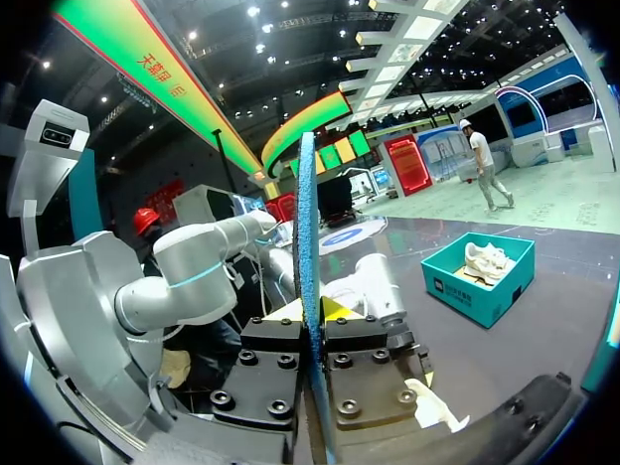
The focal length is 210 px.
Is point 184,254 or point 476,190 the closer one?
point 184,254

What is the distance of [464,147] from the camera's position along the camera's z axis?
603.4 centimetres

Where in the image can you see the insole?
(309, 242)

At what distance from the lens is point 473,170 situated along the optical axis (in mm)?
4974

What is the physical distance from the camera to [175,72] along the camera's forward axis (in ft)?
10.718

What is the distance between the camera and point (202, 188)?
4913mm

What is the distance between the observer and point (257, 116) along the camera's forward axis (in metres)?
6.836

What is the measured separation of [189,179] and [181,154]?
1.055 meters

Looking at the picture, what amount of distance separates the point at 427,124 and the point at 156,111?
10751 millimetres

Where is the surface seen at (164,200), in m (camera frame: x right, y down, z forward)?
(-5.222, -1.084, 6.188)

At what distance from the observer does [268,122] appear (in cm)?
730.6

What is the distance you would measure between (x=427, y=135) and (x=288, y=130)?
212.52 inches

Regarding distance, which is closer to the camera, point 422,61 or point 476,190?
point 476,190

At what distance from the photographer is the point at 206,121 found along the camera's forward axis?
5.530 m

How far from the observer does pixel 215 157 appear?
7.054m

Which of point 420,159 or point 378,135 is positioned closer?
point 420,159

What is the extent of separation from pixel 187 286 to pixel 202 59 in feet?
20.129

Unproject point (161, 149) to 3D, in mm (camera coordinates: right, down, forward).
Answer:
(-5606, -3019, 6014)
